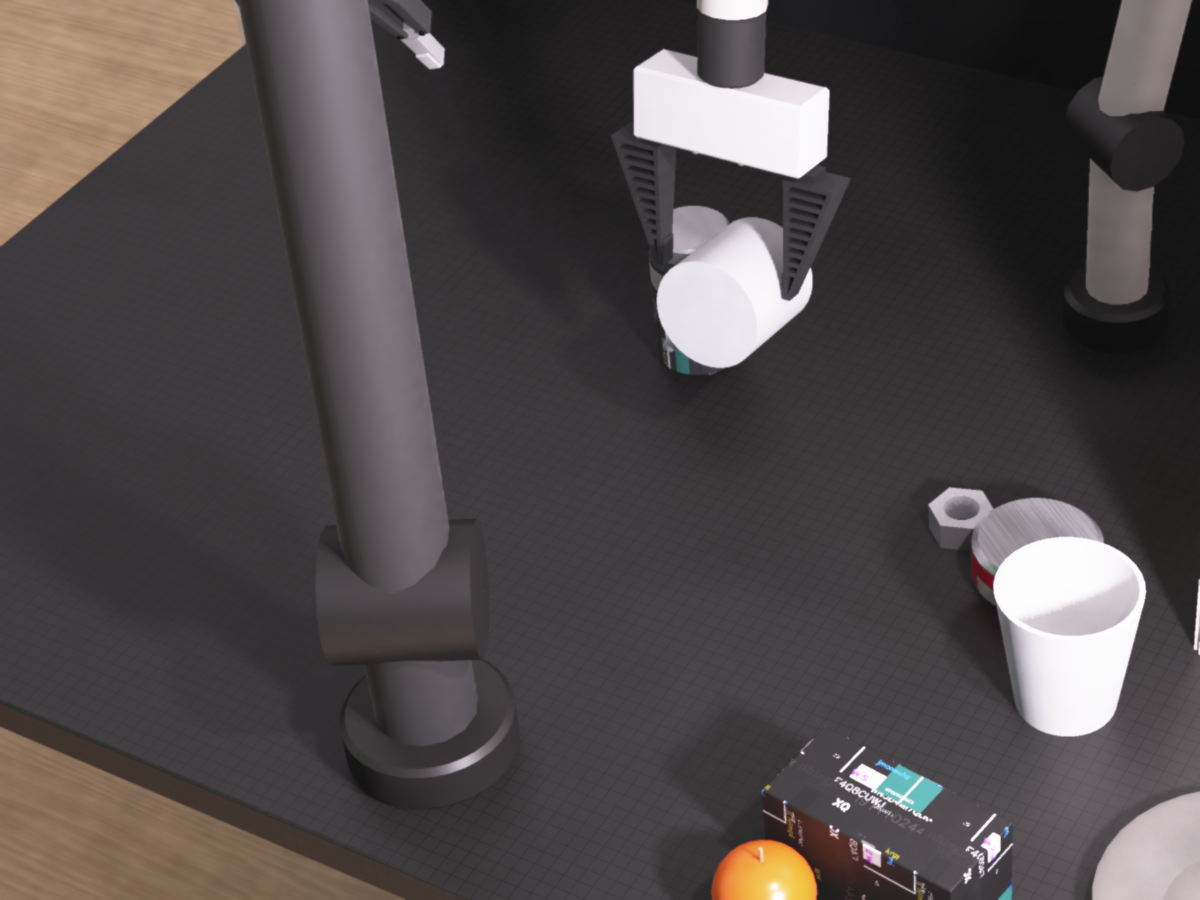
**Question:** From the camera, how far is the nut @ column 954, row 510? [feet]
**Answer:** Close to 5.8 feet.

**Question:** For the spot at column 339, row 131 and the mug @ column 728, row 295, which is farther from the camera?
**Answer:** The mug @ column 728, row 295 is the farther one.

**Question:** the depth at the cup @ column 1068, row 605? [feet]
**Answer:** About 5.4 feet from the camera.

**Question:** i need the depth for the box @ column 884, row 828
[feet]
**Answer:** The depth is 4.9 feet.

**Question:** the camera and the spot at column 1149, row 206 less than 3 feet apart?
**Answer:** No

